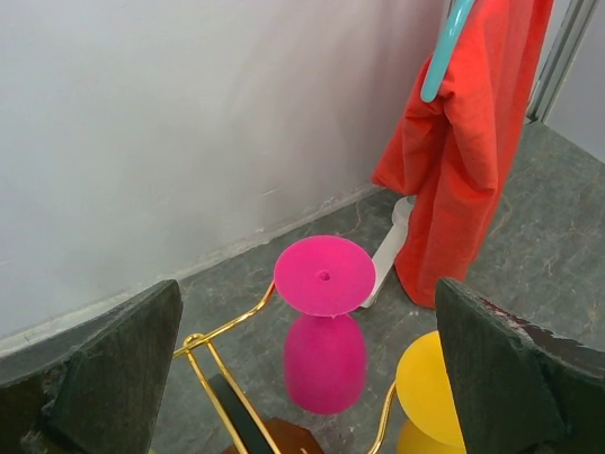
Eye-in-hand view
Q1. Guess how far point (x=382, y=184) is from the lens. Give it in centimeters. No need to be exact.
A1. 54 centimeters

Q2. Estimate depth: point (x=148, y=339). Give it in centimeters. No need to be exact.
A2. 12 centimeters

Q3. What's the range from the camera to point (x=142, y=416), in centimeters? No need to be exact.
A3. 11 centimeters

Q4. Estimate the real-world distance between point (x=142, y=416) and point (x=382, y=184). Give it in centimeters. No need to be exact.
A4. 46 centimeters

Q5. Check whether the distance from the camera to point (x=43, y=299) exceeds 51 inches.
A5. no

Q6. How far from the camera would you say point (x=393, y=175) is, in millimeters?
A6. 509 millimeters

